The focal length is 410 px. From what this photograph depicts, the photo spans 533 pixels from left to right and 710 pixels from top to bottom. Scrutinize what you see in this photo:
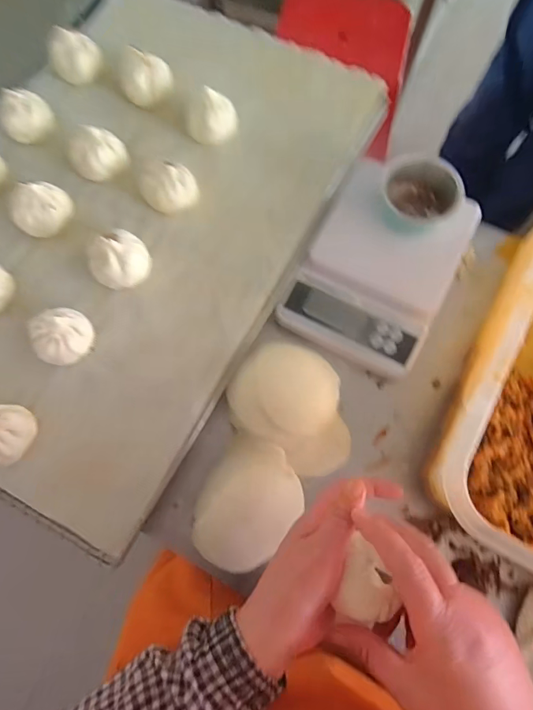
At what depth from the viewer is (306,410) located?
0.38m

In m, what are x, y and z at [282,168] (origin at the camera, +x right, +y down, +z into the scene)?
(0.018, -0.217, 0.480)

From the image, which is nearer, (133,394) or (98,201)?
(133,394)

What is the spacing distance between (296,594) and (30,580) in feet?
4.09

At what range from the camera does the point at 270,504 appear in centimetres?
38.1

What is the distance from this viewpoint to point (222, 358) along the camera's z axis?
40.5cm

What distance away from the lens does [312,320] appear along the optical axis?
17.30 inches

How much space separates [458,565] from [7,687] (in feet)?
4.26

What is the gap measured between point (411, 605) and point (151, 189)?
42.2 cm

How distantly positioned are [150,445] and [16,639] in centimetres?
116.4

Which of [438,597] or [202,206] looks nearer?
[438,597]

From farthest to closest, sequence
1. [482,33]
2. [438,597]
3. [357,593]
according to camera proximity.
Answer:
[482,33] → [357,593] → [438,597]

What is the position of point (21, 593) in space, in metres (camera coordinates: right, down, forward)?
(-0.698, 0.679, 1.145)

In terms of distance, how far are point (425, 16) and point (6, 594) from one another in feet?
6.65

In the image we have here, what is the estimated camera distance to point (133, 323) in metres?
0.40

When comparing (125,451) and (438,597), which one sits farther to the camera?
(125,451)

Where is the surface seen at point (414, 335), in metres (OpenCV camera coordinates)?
(0.152, -0.020, 0.421)

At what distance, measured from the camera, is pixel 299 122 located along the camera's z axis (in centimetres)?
49.7

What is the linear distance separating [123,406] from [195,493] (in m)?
0.11

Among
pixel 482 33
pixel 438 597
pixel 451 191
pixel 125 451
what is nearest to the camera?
pixel 438 597

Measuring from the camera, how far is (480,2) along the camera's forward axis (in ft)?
5.56

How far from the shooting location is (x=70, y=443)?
38.0 centimetres

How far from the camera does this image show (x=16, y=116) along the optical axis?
0.45 meters
